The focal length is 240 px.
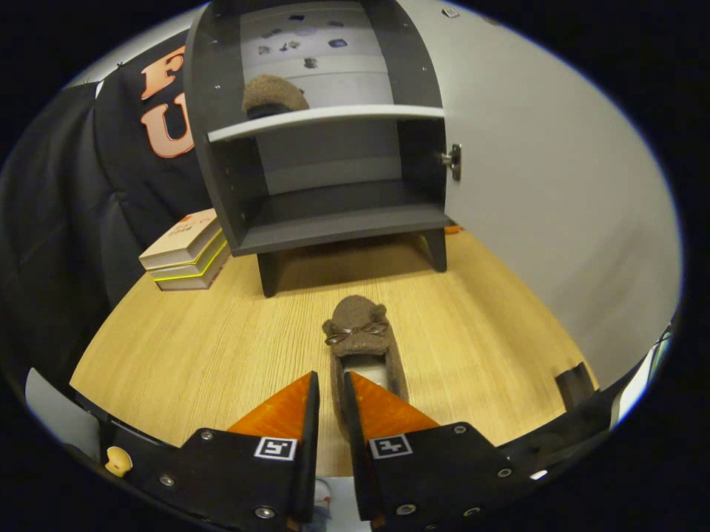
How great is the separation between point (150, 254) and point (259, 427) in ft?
1.759

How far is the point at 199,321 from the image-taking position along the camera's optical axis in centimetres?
37.2

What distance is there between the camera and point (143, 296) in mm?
449

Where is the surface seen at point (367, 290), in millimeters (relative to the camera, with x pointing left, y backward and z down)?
(-23, -411, 47)

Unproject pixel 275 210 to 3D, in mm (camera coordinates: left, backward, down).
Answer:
(163, -475, -136)

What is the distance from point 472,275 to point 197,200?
0.869m

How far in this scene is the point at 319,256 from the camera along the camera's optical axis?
521mm

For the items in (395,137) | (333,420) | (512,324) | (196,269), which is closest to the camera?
(333,420)

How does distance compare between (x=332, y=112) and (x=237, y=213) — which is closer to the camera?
(x=332, y=112)

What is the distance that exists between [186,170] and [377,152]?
0.628 meters

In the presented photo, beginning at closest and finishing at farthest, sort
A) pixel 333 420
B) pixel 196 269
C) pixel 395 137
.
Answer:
pixel 333 420 → pixel 196 269 → pixel 395 137

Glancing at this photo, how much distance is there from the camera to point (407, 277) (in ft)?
1.411

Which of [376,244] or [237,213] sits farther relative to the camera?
[376,244]

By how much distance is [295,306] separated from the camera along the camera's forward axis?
15.47 inches

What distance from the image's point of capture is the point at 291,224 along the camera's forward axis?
0.402 m

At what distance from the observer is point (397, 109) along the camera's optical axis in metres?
0.248

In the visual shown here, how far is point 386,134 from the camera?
20.87 inches

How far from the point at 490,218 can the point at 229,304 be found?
0.460m

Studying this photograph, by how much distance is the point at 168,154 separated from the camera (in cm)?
55.9

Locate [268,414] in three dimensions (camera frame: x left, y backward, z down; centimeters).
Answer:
(3.7, -8.6, 7.8)

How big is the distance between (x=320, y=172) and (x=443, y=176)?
0.320 metres

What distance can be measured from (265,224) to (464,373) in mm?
416
